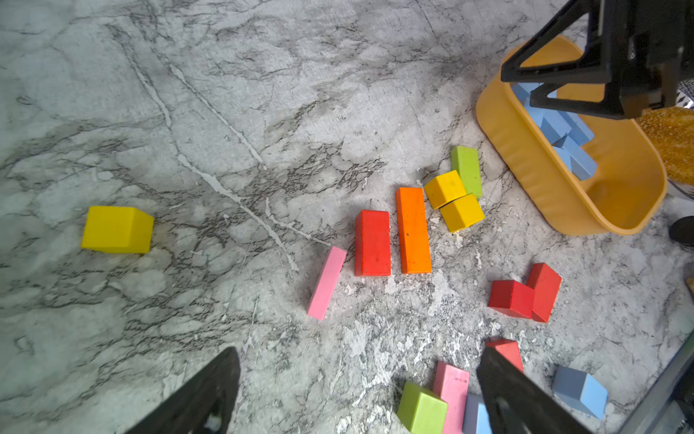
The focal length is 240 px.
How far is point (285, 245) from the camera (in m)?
0.234
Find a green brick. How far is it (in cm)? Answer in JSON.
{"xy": [423, 410], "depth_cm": 20.2}
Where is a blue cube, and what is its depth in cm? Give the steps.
Pixel: (577, 387)
Edge pixels: (574, 408), (588, 374)
Apparent size = √((588 − 574)² + (408 − 374)²) = 37 px
True size ≈ 3.7 cm
Depth = focal length × true size ÷ apparent size = 240 × 3.7 ÷ 37 = 24.0 cm
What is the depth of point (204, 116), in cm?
24.3
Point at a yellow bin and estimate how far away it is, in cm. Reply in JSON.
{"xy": [613, 202], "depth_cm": 32.2}
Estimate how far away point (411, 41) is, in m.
0.335
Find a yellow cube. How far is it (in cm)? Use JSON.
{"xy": [119, 228], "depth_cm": 18.1}
